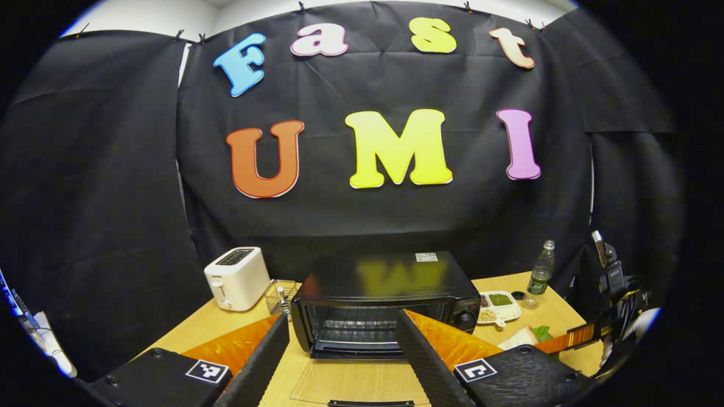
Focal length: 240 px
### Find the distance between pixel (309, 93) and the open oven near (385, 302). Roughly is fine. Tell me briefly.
I'd say 736 millimeters.

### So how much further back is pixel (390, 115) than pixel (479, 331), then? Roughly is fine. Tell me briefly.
That's about 298 millimeters.

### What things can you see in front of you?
I can see a white toaster, a black toaster oven, a bottle, a white dish of food and colourful letters on a black backdrop.

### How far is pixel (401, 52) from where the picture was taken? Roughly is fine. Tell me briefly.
669 millimeters or so.

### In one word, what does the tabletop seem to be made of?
Wood

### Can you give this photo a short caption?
Gripper facing a countertop oven

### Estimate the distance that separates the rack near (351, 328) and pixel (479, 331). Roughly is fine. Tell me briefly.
Around 293 millimeters.

